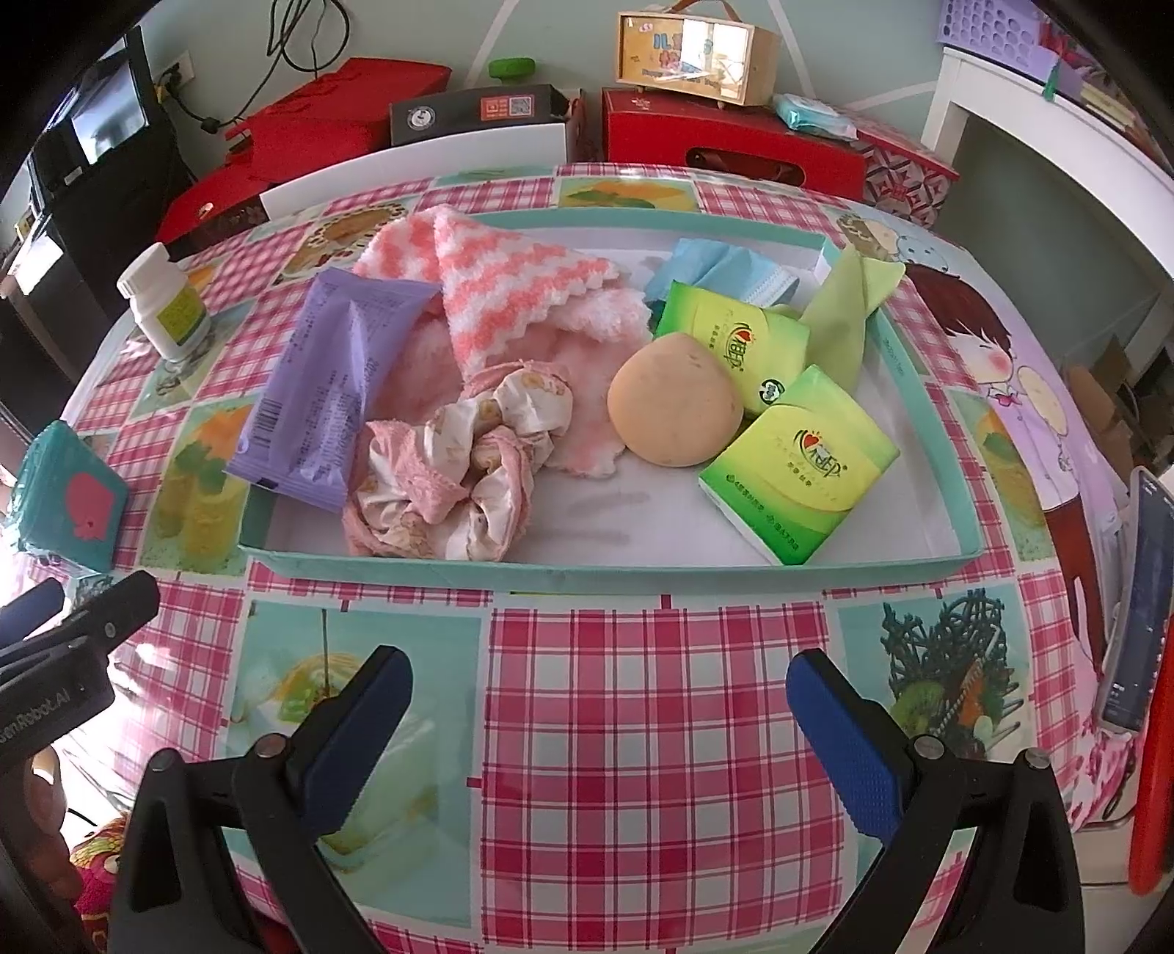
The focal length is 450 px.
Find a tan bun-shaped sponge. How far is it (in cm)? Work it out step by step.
Position in the image: (674, 405)
Opposite edges: (625, 443), (724, 366)
Span in pixels = sqrt((724 - 625)^2 + (443 - 366)^2) = 125 px
Physical span ≈ 4.7 cm
Depth = focal length * physical span / span in pixels = 450 * 4.7 / 125 = 16.9 cm
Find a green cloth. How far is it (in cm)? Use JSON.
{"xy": [858, 282], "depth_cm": 19.7}
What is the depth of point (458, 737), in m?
0.134
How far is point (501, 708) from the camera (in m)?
0.139
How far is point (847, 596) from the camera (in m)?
0.154
